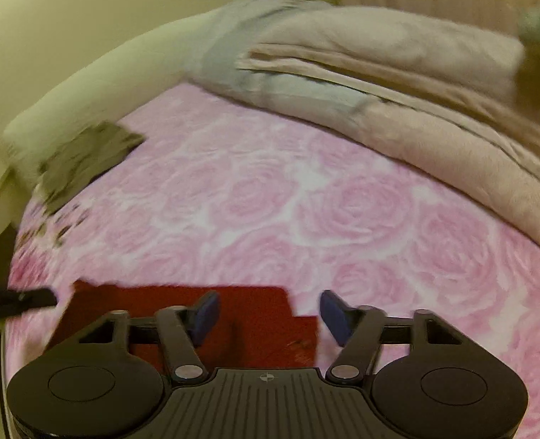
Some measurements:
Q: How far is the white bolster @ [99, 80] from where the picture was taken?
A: approximately 75.3 cm
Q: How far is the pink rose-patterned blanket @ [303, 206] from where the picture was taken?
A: approximately 33.3 cm
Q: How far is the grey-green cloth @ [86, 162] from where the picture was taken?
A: approximately 60.1 cm
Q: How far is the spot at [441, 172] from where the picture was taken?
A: approximately 26.6 cm
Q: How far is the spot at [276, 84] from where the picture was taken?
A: approximately 45.4 cm
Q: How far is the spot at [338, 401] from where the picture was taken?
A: approximately 4.7 cm
